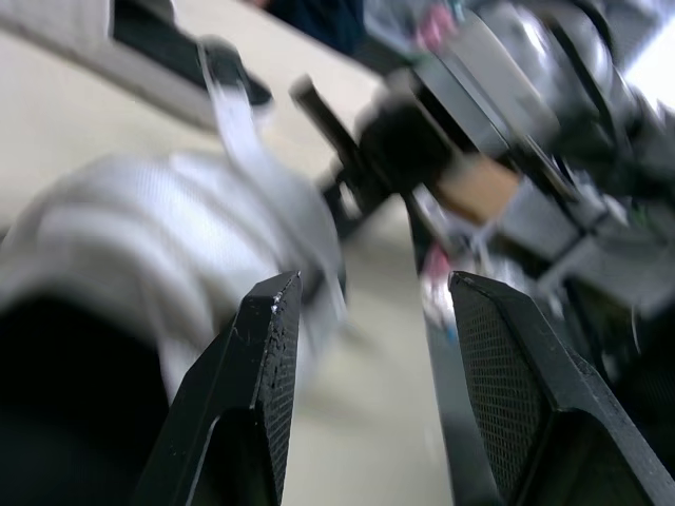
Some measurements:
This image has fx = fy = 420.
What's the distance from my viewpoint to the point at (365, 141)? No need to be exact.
212 millimeters
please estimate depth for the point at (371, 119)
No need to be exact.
209 millimeters
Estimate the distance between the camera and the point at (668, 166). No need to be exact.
295 millimeters
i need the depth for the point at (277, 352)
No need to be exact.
73 millimeters
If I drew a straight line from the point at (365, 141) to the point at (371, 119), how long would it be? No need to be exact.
11 millimeters
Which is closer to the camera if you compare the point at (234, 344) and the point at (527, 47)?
The point at (234, 344)
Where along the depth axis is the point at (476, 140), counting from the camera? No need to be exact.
177 millimeters
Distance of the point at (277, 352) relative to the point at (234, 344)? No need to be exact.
9 millimeters
